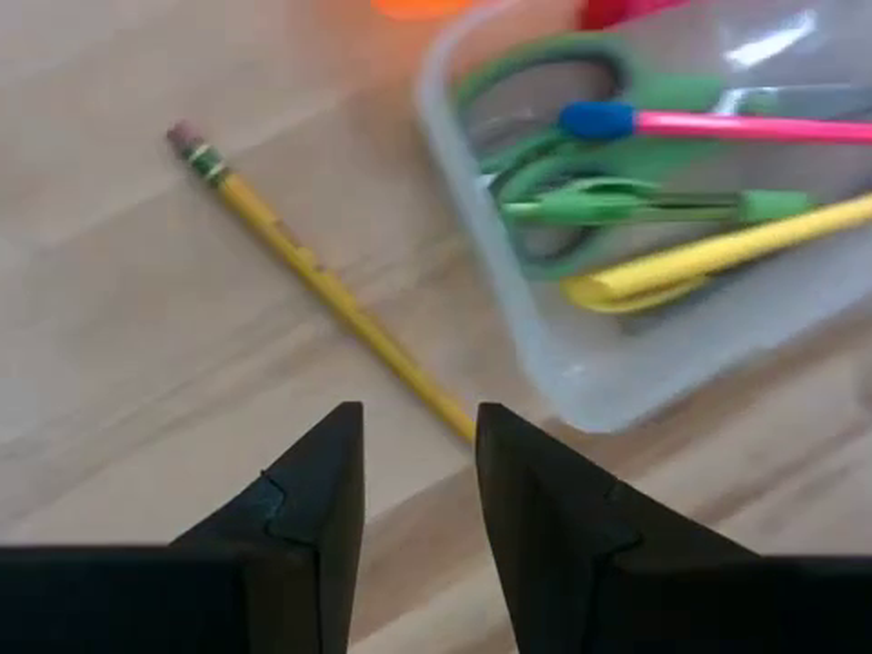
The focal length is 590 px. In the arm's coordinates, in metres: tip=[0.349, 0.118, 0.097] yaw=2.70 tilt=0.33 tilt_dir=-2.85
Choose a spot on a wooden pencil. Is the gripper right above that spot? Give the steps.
Wooden pencil: at (318, 282)
Going straight down, the gripper lands at: (336, 353)
Gap right in the image ≈ -0.007 m
Gap up in the image ≈ 0.024 m
Image right, in the arm's axes = (cos(yaw), sin(yaw)) = (cos(2.70), sin(2.70)) = (-0.904, 0.427)
Image up, in the arm's axes = (-sin(yaw), cos(yaw)) = (-0.427, -0.904)
Move = gap right × image right + gap up × image up = -0.007 × (-0.904, 0.427) + 0.024 × (-0.427, -0.904) = (-0.004, -0.025) m
Target = tip + move = (0.349, 0.118) + (-0.004, -0.025) = (0.345, 0.093) m
Length of the move = √((-0.004)² + (-0.025)²) = 0.025 m
Lined up (within 0.02 m)? 0.025 ≥ 0.02, so no
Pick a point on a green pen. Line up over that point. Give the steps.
Green pen: at (644, 206)
Going straight down, the gripper lands at: (336, 353)
Gap right in the image ≈ 0.101 m
Gap up in the image ≈ 0.049 m
Image right, in the arm's axes = (cos(yaw), sin(yaw)) = (cos(2.70), sin(2.70)) = (-0.904, 0.427)
Image up, in the arm's axes = (-sin(yaw), cos(yaw)) = (-0.427, -0.904)
Move = gap right × image right + gap up × image up = 0.101 × (-0.904, 0.427) + 0.049 × (-0.427, -0.904) = (-0.112, -0.001) m
Target = tip + move = (0.349, 0.118) + (-0.112, -0.001) = (0.237, 0.117) m
Length of the move = √((-0.112)² + (-0.001)²) = 0.112 m
Lined up before the move (within 0.02 m)? 0.112 ≥ 0.02, so no
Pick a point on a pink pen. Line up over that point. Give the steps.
Pink pen: at (751, 126)
Going straight down, the gripper lands at: (336, 353)
Gap right in the image ≈ 0.138 m
Gap up in the image ≈ 0.076 m
Image right, in the arm's axes = (cos(yaw), sin(yaw)) = (cos(2.70), sin(2.70)) = (-0.904, 0.427)
Image up, in the arm's axes = (-sin(yaw), cos(yaw)) = (-0.427, -0.904)
Move = gap right × image right + gap up × image up = 0.138 × (-0.904, 0.427) + 0.076 × (-0.427, -0.904) = (-0.157, -0.010) m
Target = tip + move = (0.349, 0.118) + (-0.157, -0.010) = (0.192, 0.108) m
Length of the move = √((-0.157)² + (-0.010)²) = 0.157 m
Lined up before the move (within 0.02 m)? 0.157 ≥ 0.02, so no
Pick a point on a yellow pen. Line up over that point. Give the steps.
Yellow pen: at (743, 246)
Going straight down, the gripper lands at: (336, 353)
Gap right in the image ≈ 0.143 m
Gap up in the image ≈ 0.037 m
Image right, in the arm's axes = (cos(yaw), sin(yaw)) = (cos(2.70), sin(2.70)) = (-0.904, 0.427)
Image up, in the arm's axes = (-sin(yaw), cos(yaw)) = (-0.427, -0.904)
Move = gap right × image right + gap up × image up = 0.143 × (-0.904, 0.427) + 0.037 × (-0.427, -0.904) = (-0.145, 0.028) m
Target = tip + move = (0.349, 0.118) + (-0.145, 0.028) = (0.204, 0.146) m
Length of the move = √((-0.145)² + 0.028²) = 0.148 m
Lined up before the move (within 0.02 m)? 0.148 ≥ 0.02, so no
